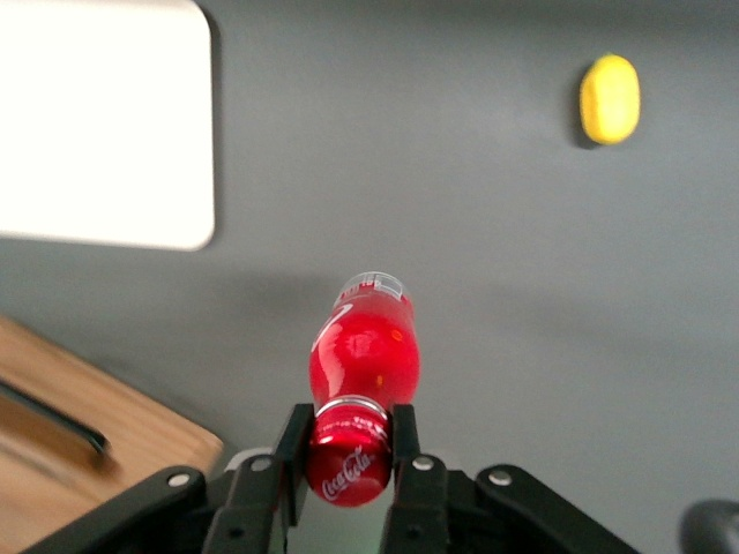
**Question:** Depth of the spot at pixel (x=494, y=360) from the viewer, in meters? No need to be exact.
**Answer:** The depth is 0.56 meters.

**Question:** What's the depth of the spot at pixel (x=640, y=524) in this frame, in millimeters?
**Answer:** The camera is 617 millimeters from the spot at pixel (x=640, y=524).

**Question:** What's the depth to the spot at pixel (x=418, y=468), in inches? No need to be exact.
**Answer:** The camera is 4 inches from the spot at pixel (x=418, y=468).

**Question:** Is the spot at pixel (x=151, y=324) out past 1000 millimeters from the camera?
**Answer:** nope

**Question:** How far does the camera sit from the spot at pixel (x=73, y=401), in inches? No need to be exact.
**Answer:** Somewhere near 20 inches.

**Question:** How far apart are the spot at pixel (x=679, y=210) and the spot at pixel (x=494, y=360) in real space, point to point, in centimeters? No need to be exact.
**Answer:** Somewhere around 27 centimeters.

